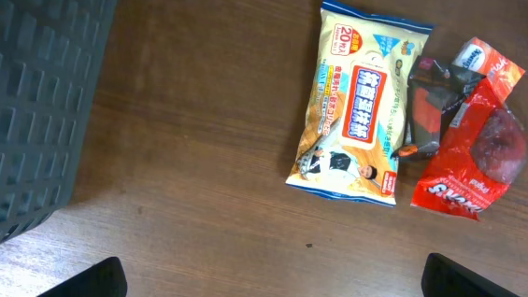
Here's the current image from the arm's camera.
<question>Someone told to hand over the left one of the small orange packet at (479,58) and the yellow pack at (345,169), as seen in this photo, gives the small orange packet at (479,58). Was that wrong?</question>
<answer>yes</answer>
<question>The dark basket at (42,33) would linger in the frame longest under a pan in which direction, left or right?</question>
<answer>left</answer>
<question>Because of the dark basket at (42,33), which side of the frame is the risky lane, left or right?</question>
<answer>left</answer>
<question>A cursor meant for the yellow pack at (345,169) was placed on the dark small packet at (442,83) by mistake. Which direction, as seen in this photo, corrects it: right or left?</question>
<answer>left</answer>
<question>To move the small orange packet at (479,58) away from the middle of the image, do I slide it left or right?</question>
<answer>right</answer>
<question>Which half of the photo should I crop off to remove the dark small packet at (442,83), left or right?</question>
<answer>right</answer>
